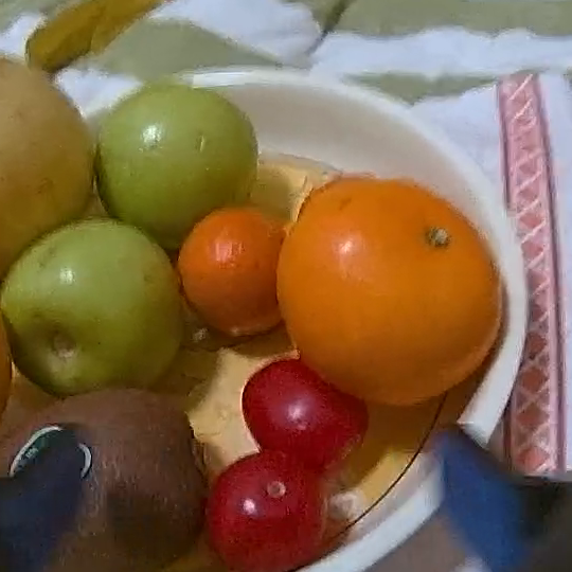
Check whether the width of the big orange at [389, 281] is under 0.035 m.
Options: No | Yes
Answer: No
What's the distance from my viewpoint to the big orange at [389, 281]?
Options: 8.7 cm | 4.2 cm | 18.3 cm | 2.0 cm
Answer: 18.3 cm
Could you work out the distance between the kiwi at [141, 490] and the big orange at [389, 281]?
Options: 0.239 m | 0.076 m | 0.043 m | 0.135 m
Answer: 0.076 m
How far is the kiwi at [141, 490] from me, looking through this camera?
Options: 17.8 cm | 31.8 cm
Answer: 17.8 cm
